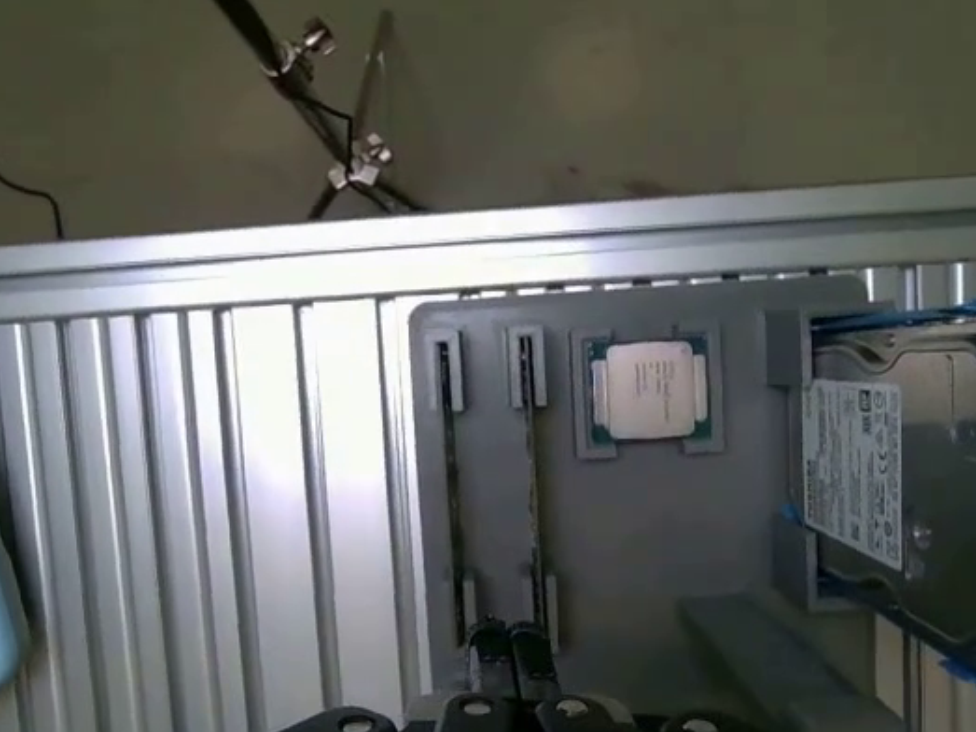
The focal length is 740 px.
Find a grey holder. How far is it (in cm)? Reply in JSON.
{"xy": [644, 548], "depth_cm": 33.8}
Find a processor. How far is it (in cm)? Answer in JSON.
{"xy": [648, 387], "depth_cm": 31.9}
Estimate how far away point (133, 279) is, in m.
0.352
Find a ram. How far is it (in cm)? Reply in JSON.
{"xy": [532, 473], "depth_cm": 33.1}
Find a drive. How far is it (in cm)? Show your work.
Position in the image: (915, 473)
Opposite edges: (919, 312), (919, 637)
Apparent span = 637 - 312 = 325 px
Actual span ~ 10.4 cm
Depth = focal length * actual span / apparent span = 740 * 10.4 / 325 = 23.7 cm
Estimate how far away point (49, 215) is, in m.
1.211
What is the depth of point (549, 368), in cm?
33.0
